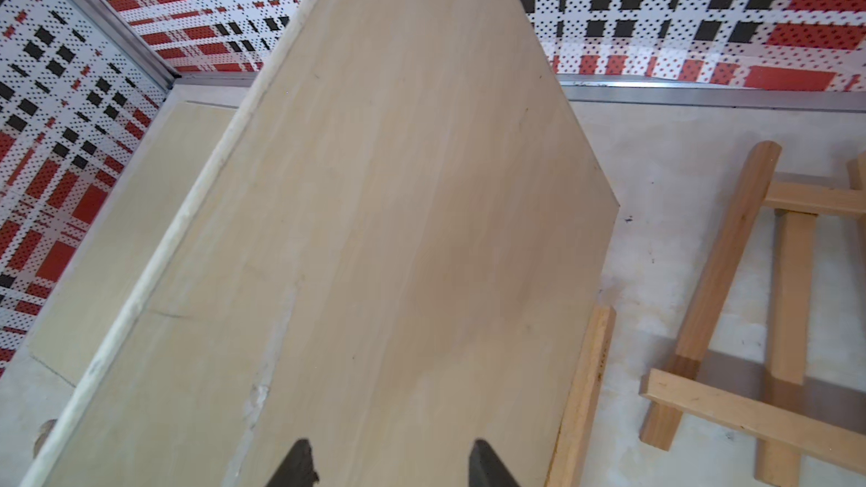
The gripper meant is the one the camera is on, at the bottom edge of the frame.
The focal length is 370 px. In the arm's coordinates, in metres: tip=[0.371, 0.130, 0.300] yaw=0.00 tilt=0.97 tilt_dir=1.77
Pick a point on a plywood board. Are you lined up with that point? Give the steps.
Plywood board: at (364, 307)
Spot straight below the gripper: (449, 463)
Error right in the picture ≈ -0.020 m
Error up in the picture ≈ 0.055 m
Picture right, in the arm's axes = (cos(yaw), sin(yaw)) = (cos(0.00), sin(0.00)) = (1.000, 0.000)
Picture up, in the arm's axes = (-sin(yaw), cos(yaw)) = (0.000, 1.000)
Move = error right * picture right + error up * picture up = -0.020 * (1.000, 0.000) + 0.055 * (0.000, 1.000) = (-0.020, 0.055) m
New position = tip + move = (0.371, 0.130) + (-0.020, 0.055) = (0.351, 0.185) m
Length of the move = sqrt((-0.020)^2 + 0.055^2) = 0.059 m
Lined up (within 0.02 m)? 0.059 >= 0.02, so no
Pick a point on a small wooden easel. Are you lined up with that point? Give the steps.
Small wooden easel: at (794, 435)
Spot straight below the gripper: (449, 463)
Error right in the picture ≈ 0.219 m
Error up in the picture ≈ 0.017 m
Picture right, in the arm's axes = (cos(yaw), sin(yaw)) = (cos(0.00), sin(0.00)) = (1.000, 0.000)
Picture up, in the arm's axes = (-sin(yaw), cos(yaw)) = (0.000, 1.000)
Move = error right * picture right + error up * picture up = 0.219 * (1.000, 0.000) + 0.017 * (0.000, 1.000) = (0.219, 0.017) m
New position = tip + move = (0.371, 0.130) + (0.219, 0.017) = (0.590, 0.147) m
Length of the move = sqrt(0.219^2 + 0.017^2) = 0.220 m
Lined up (within 0.02 m)? 0.220 >= 0.02, so no
